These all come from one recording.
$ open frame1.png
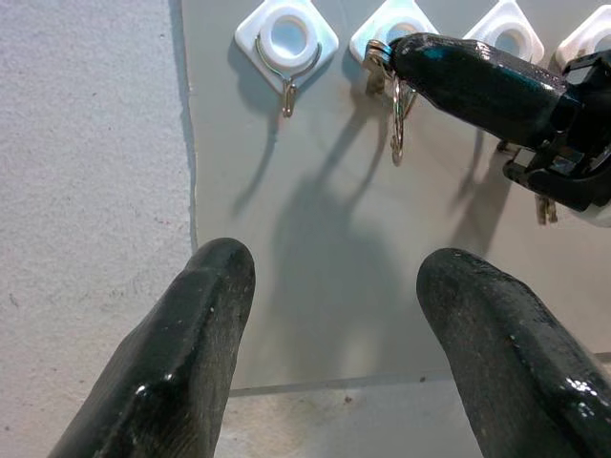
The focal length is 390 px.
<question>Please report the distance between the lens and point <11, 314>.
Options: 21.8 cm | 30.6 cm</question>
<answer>21.8 cm</answer>
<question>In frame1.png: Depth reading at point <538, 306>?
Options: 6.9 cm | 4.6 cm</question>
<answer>6.9 cm</answer>
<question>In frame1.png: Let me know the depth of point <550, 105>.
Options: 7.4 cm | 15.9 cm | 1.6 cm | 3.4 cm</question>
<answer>15.9 cm</answer>
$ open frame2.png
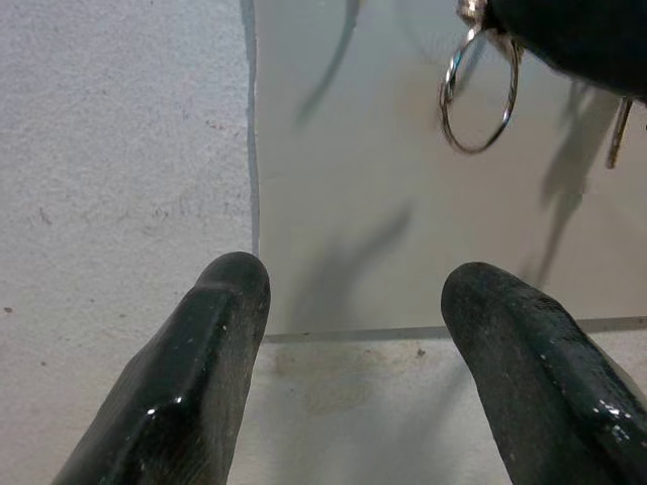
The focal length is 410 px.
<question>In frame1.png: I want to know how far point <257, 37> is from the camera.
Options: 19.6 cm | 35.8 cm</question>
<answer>19.6 cm</answer>
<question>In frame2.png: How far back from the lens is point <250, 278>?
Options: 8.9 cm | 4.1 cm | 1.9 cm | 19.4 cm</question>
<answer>8.9 cm</answer>
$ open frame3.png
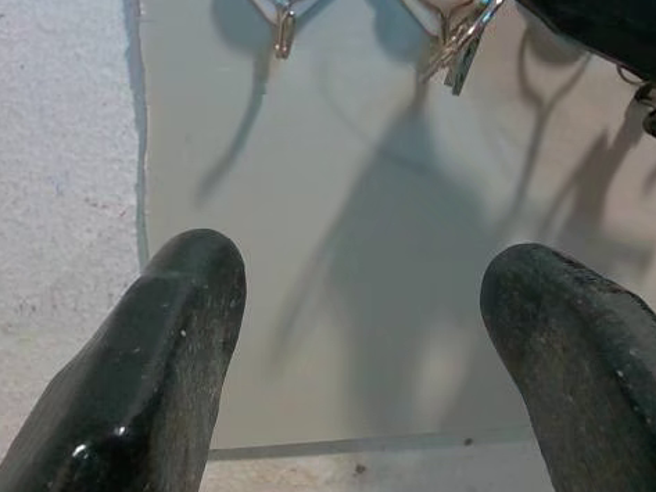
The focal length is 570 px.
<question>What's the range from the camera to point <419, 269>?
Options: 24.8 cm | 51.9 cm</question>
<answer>24.8 cm</answer>
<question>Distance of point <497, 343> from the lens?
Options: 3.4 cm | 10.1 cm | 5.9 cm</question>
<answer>10.1 cm</answer>
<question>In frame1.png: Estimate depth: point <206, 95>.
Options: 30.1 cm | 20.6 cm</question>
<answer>20.6 cm</answer>
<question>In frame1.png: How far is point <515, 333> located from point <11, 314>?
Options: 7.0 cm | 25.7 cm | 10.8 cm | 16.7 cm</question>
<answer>25.7 cm</answer>
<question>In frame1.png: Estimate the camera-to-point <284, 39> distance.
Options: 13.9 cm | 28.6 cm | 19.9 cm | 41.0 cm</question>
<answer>19.9 cm</answer>
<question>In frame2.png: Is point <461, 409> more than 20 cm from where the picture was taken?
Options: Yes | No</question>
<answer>Yes</answer>
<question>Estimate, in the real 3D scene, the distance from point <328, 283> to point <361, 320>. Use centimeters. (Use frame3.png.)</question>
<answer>2.4 cm.</answer>
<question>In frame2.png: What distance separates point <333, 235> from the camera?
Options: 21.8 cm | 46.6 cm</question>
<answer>21.8 cm</answer>
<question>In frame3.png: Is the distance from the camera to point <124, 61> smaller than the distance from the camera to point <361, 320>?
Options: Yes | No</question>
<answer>Yes</answer>
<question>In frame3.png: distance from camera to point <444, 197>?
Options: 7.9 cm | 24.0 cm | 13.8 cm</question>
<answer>24.0 cm</answer>
